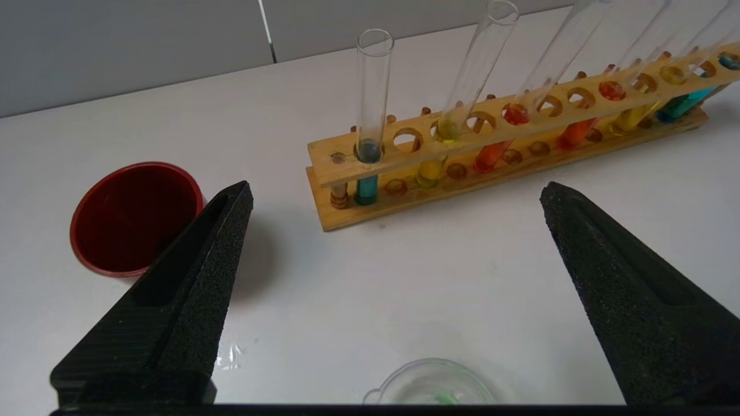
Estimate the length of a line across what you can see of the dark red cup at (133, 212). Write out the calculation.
Real size ≈ 8.2 cm
Opposite edges: (84, 265), (177, 166)
Size in pixels = sqrt((177 - 84)^2 + (265 - 166)^2) = 136 px
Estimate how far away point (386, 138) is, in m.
0.277
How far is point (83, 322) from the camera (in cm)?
29.6
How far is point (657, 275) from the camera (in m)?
0.082
